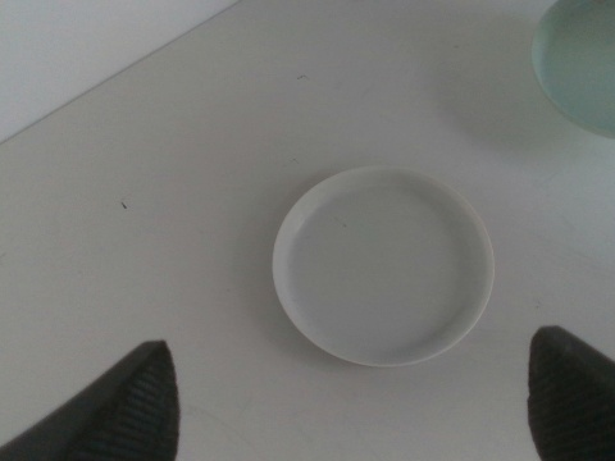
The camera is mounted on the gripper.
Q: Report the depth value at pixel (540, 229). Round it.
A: Somewhere near 52 centimeters.
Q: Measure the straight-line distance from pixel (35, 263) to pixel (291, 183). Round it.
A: Estimated: 24 centimeters.
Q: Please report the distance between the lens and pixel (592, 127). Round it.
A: I'd say 49 centimeters.
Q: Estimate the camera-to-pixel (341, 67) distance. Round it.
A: 66 centimeters or so.
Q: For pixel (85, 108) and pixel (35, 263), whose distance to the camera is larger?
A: Farther: pixel (85, 108)
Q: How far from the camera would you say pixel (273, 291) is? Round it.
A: It's roughly 51 centimeters from the lens.
